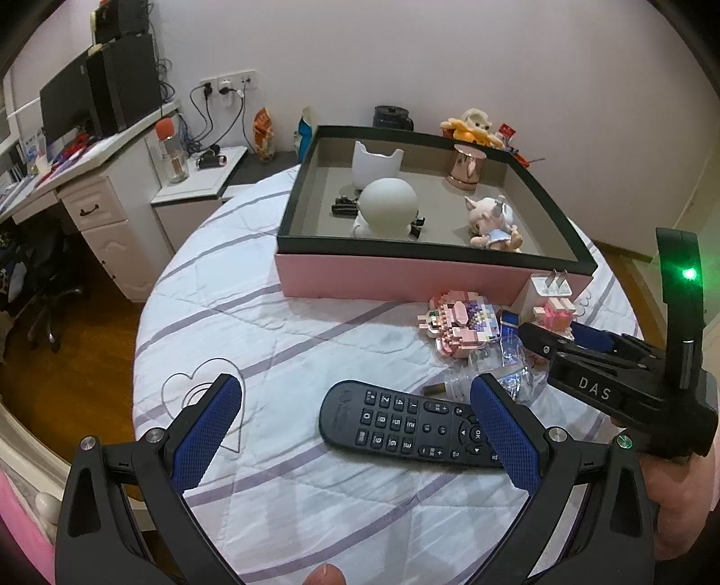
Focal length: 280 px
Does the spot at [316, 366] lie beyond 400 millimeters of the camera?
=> No
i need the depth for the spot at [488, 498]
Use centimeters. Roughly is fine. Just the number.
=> 13
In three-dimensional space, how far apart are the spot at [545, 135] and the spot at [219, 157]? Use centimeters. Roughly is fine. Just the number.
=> 145
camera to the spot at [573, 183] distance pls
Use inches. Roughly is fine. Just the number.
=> 44
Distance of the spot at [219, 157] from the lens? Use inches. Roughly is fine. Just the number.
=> 34
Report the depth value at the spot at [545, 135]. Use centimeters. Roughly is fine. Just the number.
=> 93
